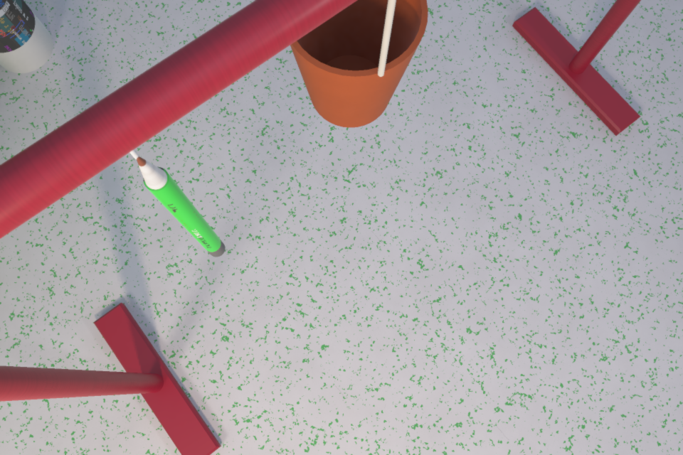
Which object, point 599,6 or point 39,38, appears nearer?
point 39,38

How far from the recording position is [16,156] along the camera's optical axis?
0.549ft

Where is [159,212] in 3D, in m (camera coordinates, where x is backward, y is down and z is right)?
(-0.590, -0.015, -0.178)

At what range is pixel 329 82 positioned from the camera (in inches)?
11.54

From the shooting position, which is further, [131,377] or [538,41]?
[538,41]

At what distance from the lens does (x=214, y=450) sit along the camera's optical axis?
0.53 metres

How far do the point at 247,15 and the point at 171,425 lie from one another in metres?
0.44

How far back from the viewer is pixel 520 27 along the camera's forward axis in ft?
2.08

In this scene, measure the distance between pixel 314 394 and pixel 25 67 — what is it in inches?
17.39

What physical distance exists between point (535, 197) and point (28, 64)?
20.93 inches

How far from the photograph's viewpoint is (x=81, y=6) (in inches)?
25.43

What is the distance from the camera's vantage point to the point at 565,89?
62.9 centimetres

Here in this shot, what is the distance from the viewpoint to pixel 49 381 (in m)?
0.32

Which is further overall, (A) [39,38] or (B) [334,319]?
(A) [39,38]

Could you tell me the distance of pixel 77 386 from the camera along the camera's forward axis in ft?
1.17

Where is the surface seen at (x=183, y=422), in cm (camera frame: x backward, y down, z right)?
(-52.9, 17.2, -13.9)

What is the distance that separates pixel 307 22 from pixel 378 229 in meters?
0.41
